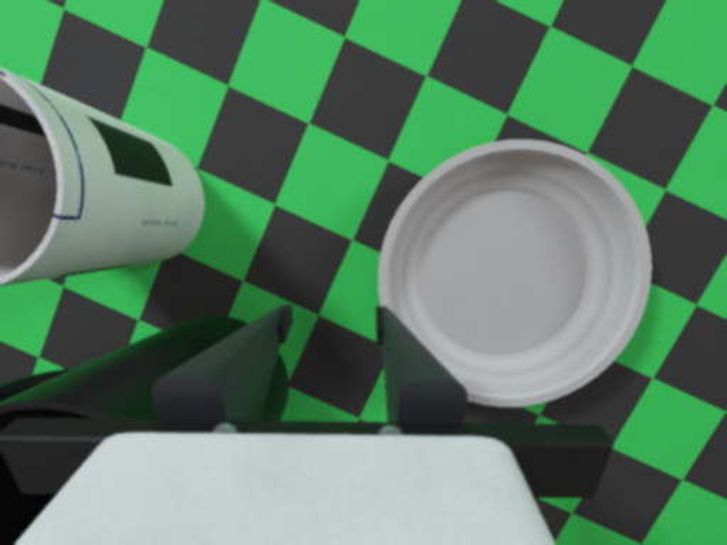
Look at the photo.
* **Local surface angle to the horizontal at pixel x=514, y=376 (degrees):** 33 deg
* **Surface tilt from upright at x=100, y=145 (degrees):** 0 deg
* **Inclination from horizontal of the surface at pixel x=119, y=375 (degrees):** 90 deg
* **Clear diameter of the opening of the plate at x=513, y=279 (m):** 0.129m
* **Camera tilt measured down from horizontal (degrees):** 83 deg
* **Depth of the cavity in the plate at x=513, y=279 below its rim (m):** 0.014m
